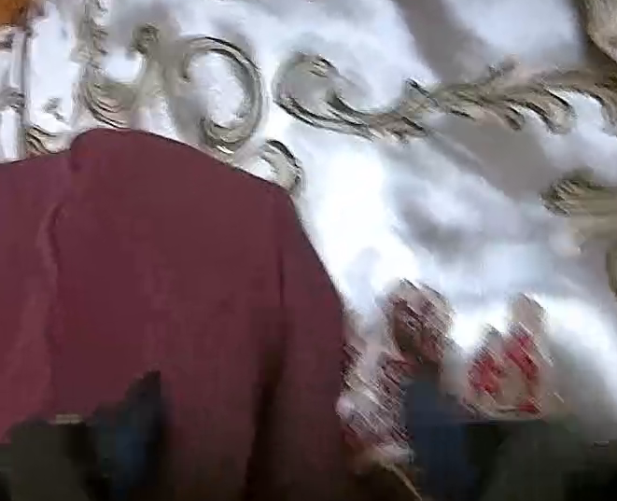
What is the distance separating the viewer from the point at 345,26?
11.30 inches

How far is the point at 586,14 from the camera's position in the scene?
22.4 centimetres

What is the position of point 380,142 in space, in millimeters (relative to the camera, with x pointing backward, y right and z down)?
(-252, 26, -39)

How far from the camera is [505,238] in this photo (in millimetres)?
194

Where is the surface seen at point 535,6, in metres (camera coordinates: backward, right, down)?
(-0.255, 0.091, -0.096)

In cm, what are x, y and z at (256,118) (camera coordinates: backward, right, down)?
(-28.4, -2.1, -5.5)

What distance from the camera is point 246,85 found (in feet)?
0.963

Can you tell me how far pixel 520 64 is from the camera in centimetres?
24.9

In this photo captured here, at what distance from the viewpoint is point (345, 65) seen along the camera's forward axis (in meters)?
0.279

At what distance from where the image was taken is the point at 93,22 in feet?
1.276

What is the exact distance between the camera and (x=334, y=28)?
28.9 centimetres

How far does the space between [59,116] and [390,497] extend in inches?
12.16

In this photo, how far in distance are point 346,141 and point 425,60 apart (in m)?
0.048

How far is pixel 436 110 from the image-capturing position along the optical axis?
0.252 m
